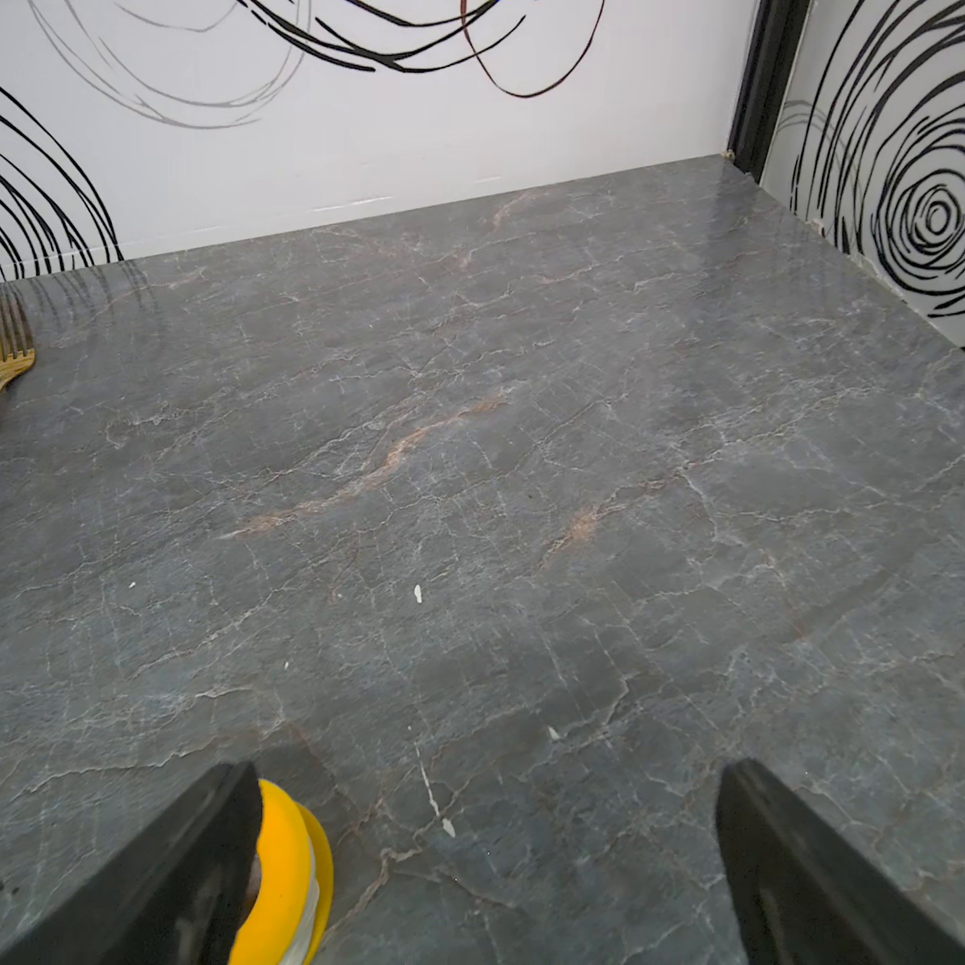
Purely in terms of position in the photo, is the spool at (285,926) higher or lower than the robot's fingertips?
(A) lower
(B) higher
(A)
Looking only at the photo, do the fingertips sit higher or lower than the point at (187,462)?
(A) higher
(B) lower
(B)
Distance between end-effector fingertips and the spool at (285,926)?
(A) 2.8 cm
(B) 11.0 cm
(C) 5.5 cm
(B)
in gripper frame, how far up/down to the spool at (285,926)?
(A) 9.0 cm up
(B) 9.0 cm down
(B)
